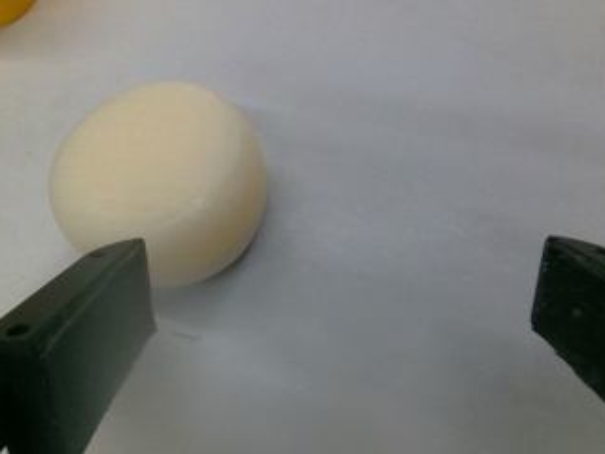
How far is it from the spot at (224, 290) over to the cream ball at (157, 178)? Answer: Around 4.5 cm, point to point.
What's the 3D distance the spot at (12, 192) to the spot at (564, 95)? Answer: Around 22.8 cm.
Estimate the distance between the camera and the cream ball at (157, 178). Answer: About 12.0 cm.
